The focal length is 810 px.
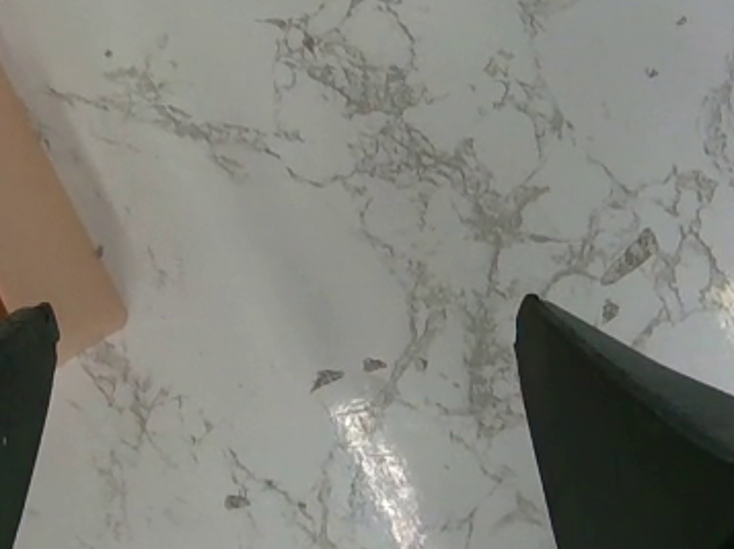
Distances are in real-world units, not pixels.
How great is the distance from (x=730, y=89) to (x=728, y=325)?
8.8 centimetres

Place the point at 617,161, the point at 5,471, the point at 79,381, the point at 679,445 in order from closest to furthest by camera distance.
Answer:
the point at 679,445, the point at 5,471, the point at 617,161, the point at 79,381

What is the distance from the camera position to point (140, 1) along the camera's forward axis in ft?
1.116

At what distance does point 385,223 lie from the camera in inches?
12.81

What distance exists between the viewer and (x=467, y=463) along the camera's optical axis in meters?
0.320

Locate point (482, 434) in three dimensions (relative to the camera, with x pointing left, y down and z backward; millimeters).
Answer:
(-43, 61, -319)

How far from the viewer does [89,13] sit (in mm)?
343

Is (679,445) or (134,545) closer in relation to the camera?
(679,445)

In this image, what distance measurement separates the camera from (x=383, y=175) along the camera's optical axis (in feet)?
1.069

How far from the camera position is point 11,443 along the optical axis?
0.402 feet

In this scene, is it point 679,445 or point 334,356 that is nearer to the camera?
point 679,445

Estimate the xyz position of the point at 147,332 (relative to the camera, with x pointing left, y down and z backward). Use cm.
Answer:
(9.3, 2.4, -33.6)

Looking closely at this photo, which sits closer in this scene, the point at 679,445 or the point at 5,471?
the point at 679,445

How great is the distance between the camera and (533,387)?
14.4 cm

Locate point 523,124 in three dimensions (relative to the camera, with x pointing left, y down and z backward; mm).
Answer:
(-61, -59, -320)

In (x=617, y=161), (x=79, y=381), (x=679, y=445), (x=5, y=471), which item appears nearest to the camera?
(x=679, y=445)

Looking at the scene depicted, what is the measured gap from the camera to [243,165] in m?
0.333

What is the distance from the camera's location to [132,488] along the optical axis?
33.6 cm

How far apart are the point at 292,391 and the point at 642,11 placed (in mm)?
202

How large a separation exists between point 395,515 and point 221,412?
0.080 metres

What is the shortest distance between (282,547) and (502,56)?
215 millimetres

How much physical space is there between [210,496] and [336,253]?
112 millimetres
